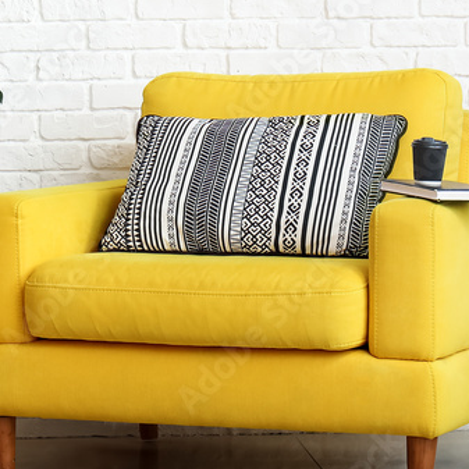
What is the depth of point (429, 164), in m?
2.613
